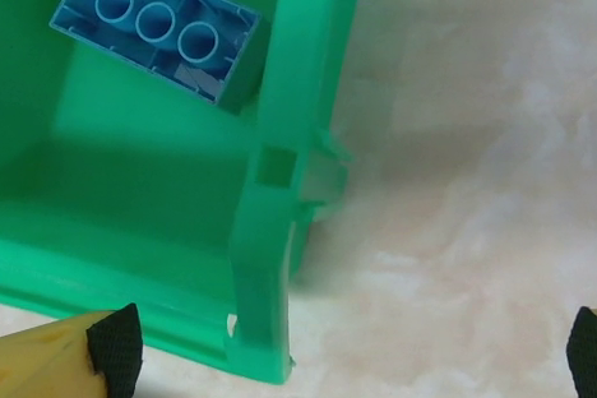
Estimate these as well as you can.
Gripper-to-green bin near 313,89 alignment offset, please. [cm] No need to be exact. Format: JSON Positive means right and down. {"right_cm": -1, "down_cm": -4}
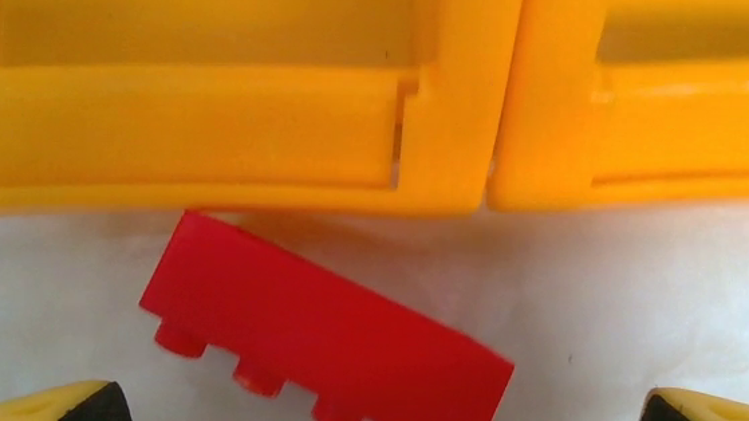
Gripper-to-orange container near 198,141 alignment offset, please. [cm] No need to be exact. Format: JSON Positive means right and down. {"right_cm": -3, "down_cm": -5}
